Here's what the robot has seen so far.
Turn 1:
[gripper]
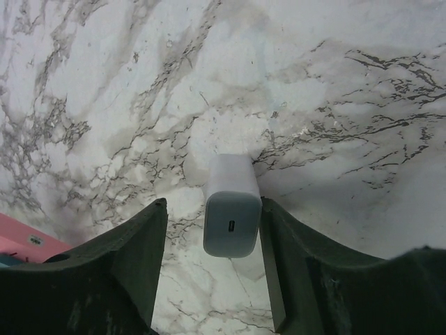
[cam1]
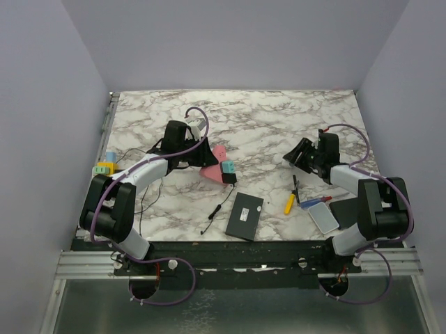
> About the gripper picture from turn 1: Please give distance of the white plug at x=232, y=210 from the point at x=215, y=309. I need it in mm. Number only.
133
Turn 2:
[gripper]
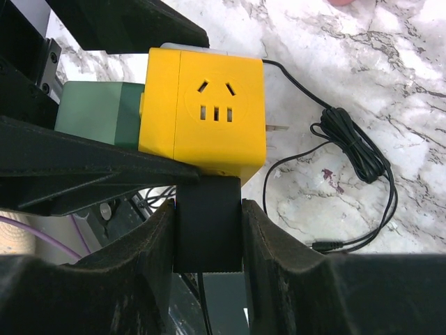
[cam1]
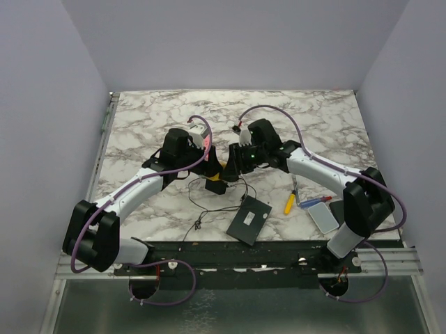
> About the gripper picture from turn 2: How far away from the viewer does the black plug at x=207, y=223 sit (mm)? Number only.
137
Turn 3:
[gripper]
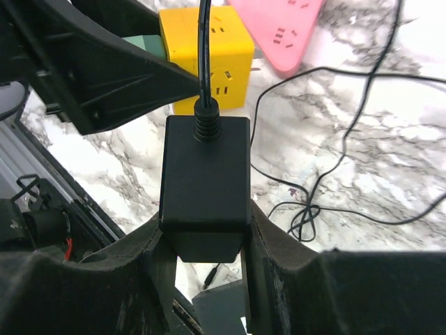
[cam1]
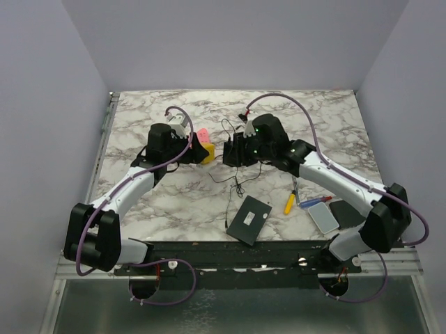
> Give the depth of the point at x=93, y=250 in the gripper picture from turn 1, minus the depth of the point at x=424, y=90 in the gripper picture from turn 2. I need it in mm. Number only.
-104
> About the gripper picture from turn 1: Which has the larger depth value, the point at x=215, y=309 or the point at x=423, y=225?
point at x=215, y=309
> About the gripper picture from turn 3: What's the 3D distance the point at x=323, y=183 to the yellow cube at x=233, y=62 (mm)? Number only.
178
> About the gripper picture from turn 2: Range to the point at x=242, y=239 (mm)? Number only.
136
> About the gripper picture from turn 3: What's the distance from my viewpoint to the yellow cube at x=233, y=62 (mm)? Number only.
189
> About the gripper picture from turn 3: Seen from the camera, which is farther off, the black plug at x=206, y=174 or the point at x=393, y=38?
point at x=393, y=38
